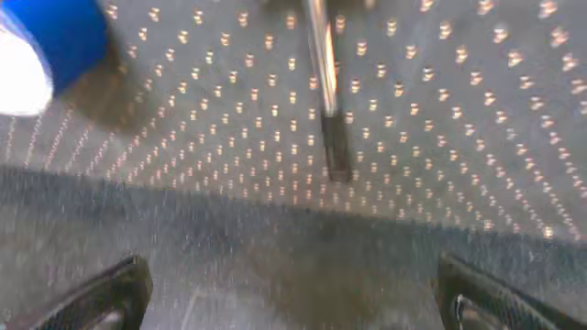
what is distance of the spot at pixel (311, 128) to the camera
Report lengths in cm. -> Its depth is about 17.8 cm.
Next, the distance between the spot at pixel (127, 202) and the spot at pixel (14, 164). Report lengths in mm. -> About 145 mm.
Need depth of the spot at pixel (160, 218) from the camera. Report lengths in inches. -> I'd estimate 11.2 in.
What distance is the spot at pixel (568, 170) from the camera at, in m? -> About 0.168 m from the camera.
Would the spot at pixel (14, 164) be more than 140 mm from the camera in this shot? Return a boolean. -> True
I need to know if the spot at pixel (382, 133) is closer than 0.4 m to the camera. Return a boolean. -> True
